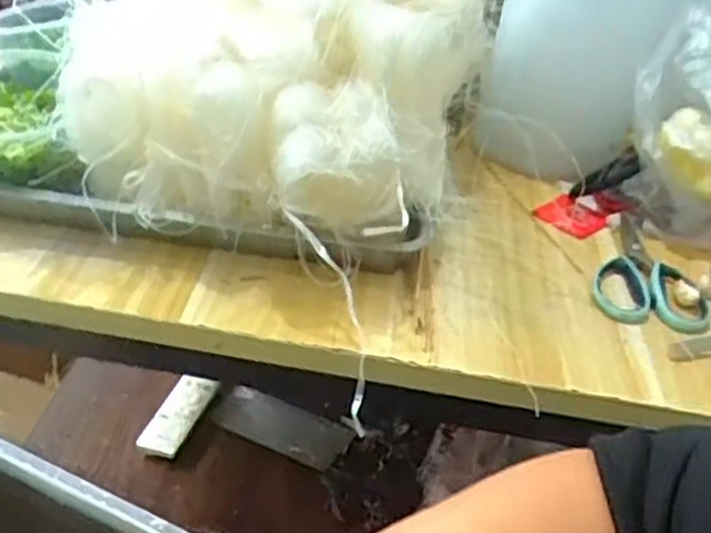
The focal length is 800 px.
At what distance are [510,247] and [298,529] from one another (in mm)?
368

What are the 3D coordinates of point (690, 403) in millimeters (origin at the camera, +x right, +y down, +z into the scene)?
(256, 105, 626)

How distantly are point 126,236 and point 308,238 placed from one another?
0.183 meters

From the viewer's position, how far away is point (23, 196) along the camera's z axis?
27.42 inches

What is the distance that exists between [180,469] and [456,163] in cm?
50.6

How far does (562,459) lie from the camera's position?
0.345 m

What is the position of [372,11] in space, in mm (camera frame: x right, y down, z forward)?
(13, -208, 655)

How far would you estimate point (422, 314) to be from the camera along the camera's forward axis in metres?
0.679

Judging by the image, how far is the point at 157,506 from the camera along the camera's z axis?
82.8cm

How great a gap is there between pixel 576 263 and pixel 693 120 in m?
0.177

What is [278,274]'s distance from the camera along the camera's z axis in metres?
0.702

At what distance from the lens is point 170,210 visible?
68.6 centimetres

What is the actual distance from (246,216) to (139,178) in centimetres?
10.1

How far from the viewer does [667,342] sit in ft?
2.227

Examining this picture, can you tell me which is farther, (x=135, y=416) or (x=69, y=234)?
(x=135, y=416)

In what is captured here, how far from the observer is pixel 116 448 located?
90.1 centimetres

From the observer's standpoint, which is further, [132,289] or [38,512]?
[132,289]

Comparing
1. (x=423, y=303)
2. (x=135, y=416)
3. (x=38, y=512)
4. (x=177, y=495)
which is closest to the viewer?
(x=38, y=512)

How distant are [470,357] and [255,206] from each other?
220 millimetres

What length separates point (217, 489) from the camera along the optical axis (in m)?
0.830

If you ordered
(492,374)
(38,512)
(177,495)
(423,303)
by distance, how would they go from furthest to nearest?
(177,495) > (423,303) > (492,374) > (38,512)

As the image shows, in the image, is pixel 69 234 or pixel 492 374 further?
pixel 69 234

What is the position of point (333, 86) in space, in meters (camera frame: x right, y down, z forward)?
(-0.018, -0.144, 0.638)
